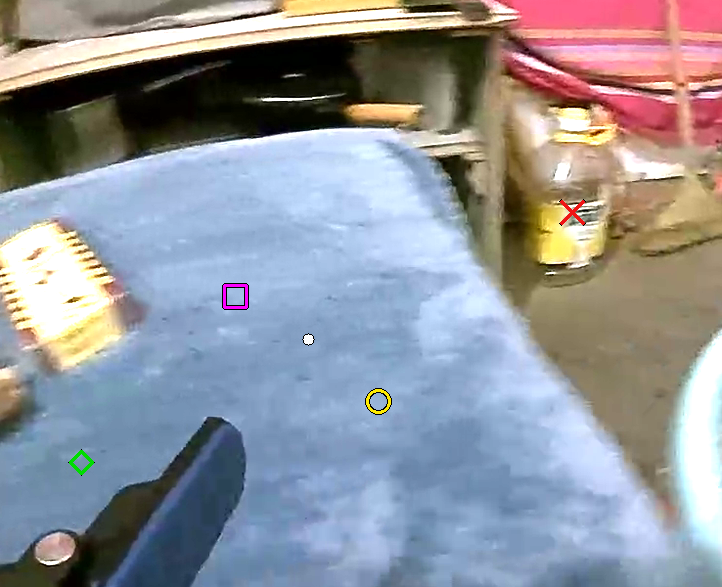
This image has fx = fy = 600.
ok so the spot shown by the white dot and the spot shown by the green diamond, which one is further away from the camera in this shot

the spot shown by the white dot

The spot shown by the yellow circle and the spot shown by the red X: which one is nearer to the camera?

the spot shown by the yellow circle

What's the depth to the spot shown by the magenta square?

~0.310 meters

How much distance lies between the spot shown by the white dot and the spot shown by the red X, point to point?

~0.905 meters

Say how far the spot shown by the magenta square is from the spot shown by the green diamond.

~0.119 meters

